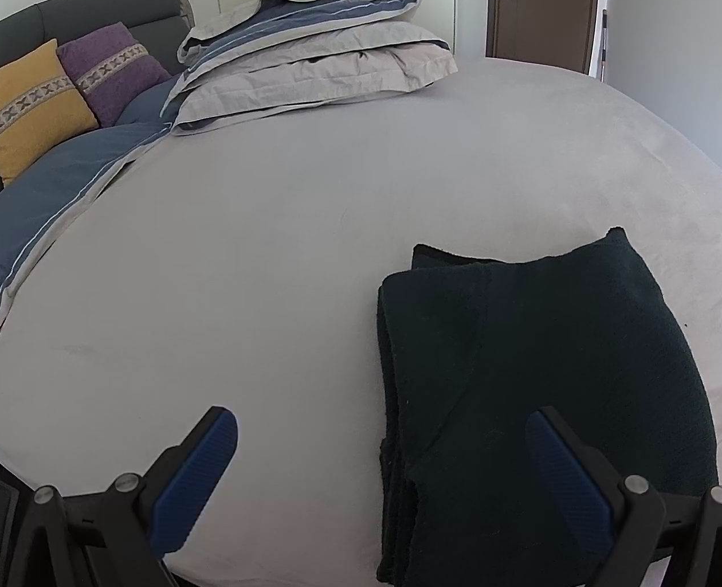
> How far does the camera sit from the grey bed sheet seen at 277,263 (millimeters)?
344 mm.
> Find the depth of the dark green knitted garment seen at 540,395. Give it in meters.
It's about 0.178 m away.
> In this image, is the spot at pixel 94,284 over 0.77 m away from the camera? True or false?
False.
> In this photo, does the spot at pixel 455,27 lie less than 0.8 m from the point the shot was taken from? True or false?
False.
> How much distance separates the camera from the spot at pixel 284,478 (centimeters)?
20.0 cm.
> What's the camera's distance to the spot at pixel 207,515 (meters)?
Roughly 0.182 m.
